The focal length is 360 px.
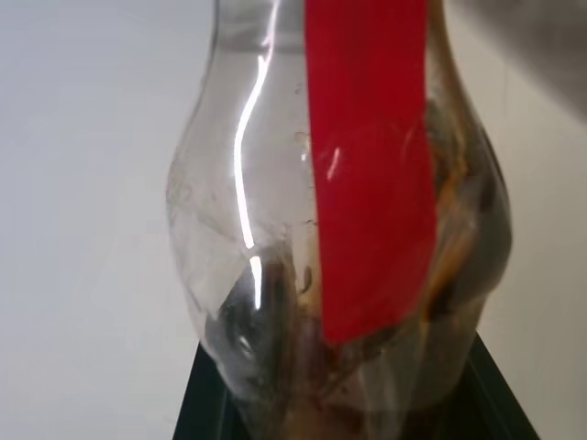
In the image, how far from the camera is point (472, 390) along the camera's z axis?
6.6cm

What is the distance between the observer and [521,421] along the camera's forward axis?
61 mm

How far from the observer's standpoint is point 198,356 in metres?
0.068

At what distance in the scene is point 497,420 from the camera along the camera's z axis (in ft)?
0.201

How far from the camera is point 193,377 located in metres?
0.065

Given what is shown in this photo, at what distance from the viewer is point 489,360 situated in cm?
7.1
